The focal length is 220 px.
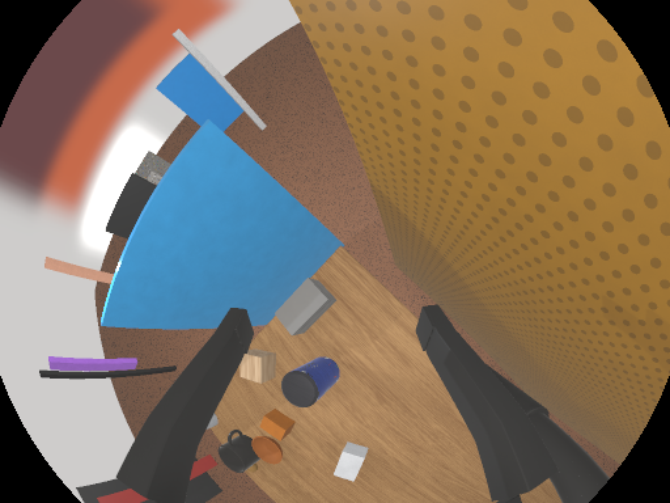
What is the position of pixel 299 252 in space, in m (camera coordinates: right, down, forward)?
(-0.164, 0.003, 1.005)

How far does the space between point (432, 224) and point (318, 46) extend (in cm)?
28.1

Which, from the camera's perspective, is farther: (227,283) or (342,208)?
(342,208)

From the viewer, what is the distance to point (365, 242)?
1288mm

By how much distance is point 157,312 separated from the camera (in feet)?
1.89

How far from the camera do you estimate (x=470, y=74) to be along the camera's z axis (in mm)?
77

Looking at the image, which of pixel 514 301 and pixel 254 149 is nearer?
pixel 514 301

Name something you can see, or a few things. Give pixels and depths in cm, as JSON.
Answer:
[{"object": "can", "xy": [310, 381], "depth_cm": 29.6}, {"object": "block", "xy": [305, 307], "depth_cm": 39.9}, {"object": "bowl", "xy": [267, 449], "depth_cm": 39.0}, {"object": "mug", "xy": [242, 451], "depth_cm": 35.5}]

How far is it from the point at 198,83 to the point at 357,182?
78.18 inches

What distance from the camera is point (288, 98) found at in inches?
74.47

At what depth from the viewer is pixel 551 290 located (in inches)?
5.93

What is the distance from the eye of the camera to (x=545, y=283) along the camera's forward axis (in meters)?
0.16

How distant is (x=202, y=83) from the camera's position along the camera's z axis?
151.6 centimetres

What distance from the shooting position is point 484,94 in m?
0.08

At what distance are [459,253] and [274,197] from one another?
554 mm

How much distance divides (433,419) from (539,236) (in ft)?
1.29

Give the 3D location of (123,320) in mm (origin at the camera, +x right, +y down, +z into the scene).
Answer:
(-690, 224, 465)

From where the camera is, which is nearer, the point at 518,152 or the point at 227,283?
the point at 518,152
